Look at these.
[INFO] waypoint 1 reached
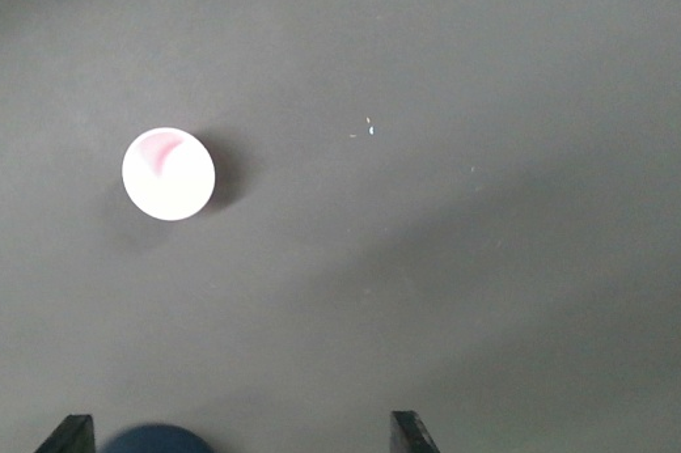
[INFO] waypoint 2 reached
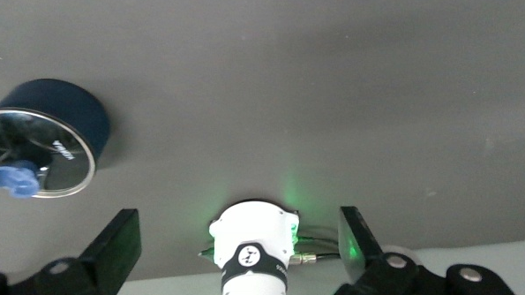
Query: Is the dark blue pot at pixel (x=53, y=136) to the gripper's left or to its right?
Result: left
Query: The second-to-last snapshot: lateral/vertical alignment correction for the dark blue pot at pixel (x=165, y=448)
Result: 4.2in left / 6.8in down
